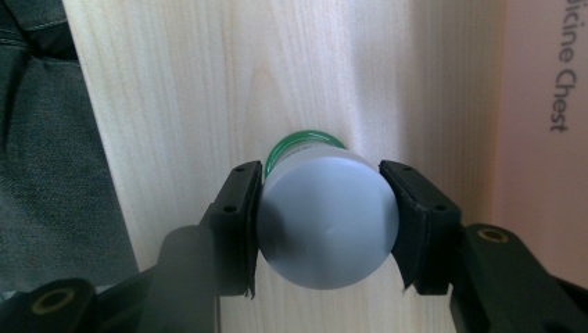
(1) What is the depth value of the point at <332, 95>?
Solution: 12.8 centimetres.
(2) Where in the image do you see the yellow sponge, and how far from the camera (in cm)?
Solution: The camera can't see the yellow sponge from here.
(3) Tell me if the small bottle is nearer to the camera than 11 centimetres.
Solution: Yes.
